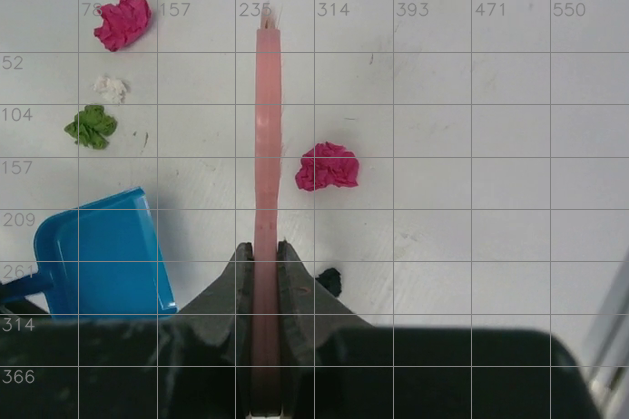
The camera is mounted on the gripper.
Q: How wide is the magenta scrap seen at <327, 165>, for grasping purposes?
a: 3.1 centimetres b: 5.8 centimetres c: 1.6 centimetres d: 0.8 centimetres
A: b
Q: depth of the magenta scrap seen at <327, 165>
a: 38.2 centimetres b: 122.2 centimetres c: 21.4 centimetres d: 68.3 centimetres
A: a
